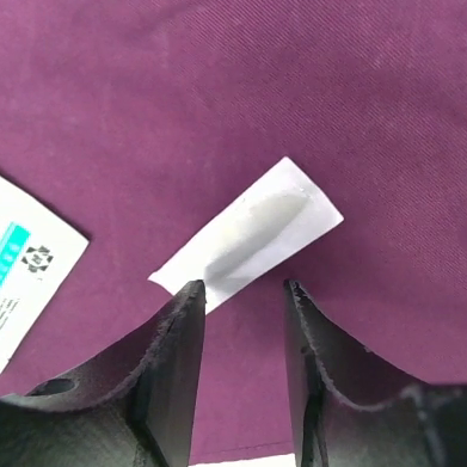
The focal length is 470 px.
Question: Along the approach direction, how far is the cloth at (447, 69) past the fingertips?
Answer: 18 mm

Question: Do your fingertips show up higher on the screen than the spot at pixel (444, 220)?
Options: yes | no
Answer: no

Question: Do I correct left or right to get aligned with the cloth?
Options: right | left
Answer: right

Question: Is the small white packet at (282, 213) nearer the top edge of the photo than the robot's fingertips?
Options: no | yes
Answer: yes

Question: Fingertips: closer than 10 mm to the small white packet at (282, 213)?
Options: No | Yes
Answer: No

